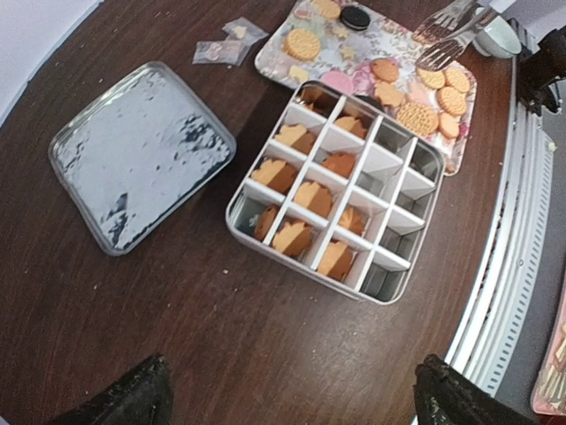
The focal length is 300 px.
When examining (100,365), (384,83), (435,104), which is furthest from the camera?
(435,104)

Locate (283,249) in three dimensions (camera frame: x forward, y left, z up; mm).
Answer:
(291, 7, -27)

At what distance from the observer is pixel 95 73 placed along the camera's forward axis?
31.5cm

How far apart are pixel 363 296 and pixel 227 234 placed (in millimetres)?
150

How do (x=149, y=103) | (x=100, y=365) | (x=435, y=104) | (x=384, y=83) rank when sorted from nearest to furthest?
(x=100, y=365) → (x=149, y=103) → (x=384, y=83) → (x=435, y=104)

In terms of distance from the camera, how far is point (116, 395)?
2.44 inches

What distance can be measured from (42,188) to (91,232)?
102 mm

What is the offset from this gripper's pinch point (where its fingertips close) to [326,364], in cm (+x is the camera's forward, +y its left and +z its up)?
(20.5, -3.8, -10.2)

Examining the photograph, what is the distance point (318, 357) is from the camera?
11.77 inches

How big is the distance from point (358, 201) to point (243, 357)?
0.200 meters

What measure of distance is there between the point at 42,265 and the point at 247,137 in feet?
0.964

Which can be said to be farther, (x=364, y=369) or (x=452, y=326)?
(x=452, y=326)

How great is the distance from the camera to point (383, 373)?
0.305 meters

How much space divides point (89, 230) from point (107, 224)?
26 mm

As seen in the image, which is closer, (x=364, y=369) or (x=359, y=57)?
(x=364, y=369)

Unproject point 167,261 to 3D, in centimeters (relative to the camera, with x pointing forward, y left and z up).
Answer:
(29.4, 12.9, -4.2)

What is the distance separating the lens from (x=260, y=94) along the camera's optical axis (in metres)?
0.339

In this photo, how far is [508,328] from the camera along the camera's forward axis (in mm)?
334

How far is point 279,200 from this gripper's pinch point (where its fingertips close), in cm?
18.7

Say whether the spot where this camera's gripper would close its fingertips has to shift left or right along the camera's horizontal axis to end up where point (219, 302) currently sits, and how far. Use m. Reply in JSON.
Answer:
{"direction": "left", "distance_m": 0.075}

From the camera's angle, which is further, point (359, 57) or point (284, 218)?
point (359, 57)

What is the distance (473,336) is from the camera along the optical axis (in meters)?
0.327

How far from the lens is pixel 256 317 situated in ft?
0.976

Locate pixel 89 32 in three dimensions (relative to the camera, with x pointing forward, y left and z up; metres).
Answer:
(0.324, 0.310, 0.291)

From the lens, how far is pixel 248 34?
348 millimetres

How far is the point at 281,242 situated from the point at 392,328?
0.165 m

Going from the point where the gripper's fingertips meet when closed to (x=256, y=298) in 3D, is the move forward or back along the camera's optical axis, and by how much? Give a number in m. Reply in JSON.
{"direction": "forward", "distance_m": 0.208}
